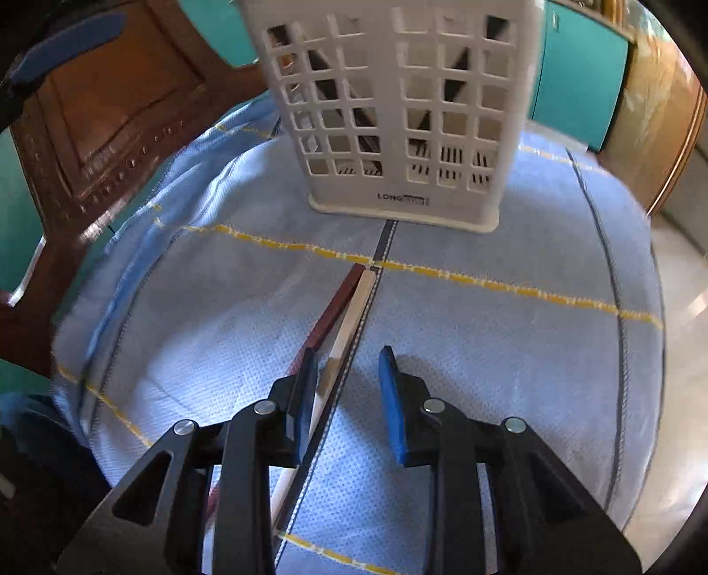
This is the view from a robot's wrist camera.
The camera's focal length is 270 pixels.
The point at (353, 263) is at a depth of 0.16 meters.
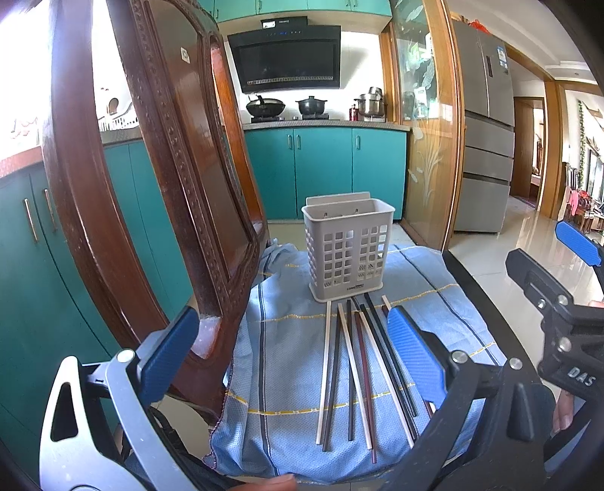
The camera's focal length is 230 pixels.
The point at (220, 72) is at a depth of 0.34 meters.
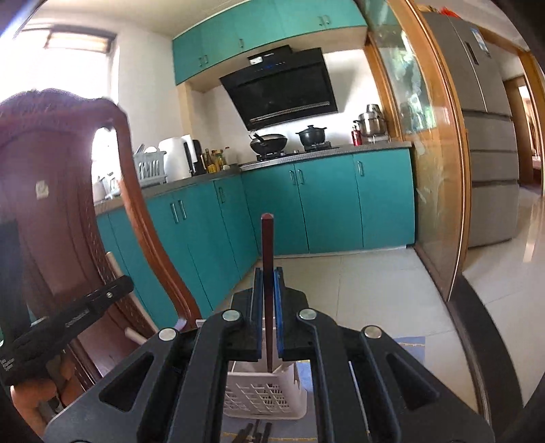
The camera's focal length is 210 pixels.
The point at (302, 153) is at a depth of 1.37 meters.
